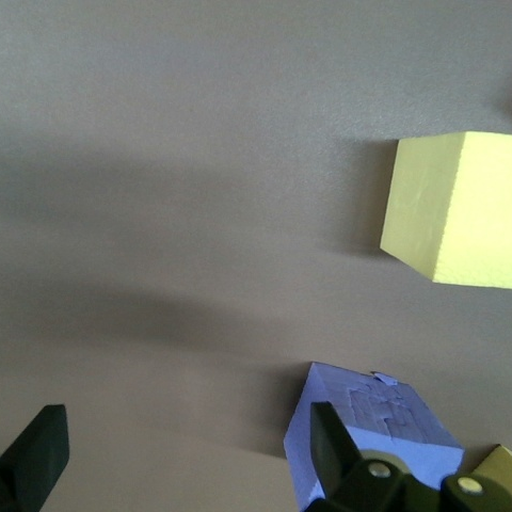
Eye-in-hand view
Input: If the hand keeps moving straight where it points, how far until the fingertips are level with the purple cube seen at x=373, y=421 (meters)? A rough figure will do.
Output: 0.03
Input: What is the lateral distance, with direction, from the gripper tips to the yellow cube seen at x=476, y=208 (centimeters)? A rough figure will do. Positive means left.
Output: -11
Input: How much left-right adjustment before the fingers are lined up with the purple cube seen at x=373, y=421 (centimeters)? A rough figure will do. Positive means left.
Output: -9
